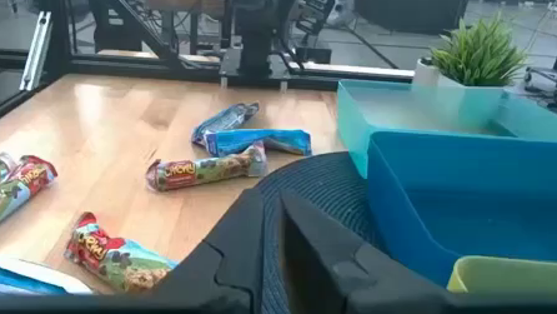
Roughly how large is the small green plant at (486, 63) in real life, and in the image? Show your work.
Actual size ≈ 10.9 cm
Opposite edges: (457, 29), (505, 85)
Size in pixels = √((505 − 457)² + (85 − 29)²) = 74 px
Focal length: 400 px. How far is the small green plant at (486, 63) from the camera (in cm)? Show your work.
Depth = focal length × actual size / size in pixels = 400 × 10.9 / 74 = 58.9 cm
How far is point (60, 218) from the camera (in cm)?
36.9
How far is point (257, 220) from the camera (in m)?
0.083
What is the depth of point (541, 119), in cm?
52.0
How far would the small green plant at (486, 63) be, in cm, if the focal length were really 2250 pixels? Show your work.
Depth = focal length × actual size / size in pixels = 2250 × 10.9 / 74 = 331.4 cm
